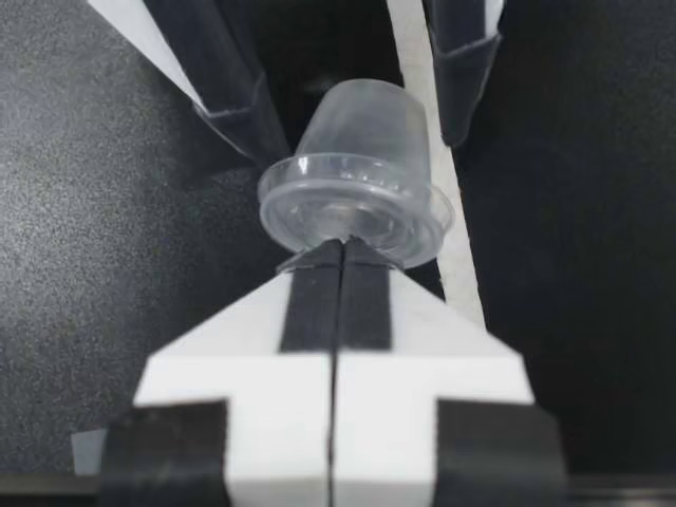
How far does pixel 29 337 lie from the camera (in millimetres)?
202

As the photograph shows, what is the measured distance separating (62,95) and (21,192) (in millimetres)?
33

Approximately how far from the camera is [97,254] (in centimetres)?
20.1

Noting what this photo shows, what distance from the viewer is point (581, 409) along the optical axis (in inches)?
6.63

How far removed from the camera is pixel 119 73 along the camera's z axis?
0.206 m

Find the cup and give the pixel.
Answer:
[360,157]

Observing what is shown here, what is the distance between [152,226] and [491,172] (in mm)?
98

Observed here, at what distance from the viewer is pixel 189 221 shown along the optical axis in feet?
0.643

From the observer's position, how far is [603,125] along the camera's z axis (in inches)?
6.88

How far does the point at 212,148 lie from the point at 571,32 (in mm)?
104

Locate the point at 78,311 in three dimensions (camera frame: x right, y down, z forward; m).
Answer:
(-0.076, 0.014, 0.200)

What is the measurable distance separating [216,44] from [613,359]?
4.73 inches

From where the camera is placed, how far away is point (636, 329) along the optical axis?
168 mm

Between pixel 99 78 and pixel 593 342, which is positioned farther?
pixel 99 78

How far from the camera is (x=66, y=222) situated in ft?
0.669

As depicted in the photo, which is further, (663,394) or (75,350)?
(75,350)

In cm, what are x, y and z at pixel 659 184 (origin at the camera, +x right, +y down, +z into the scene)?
(8.2, -2.0, 17.0)
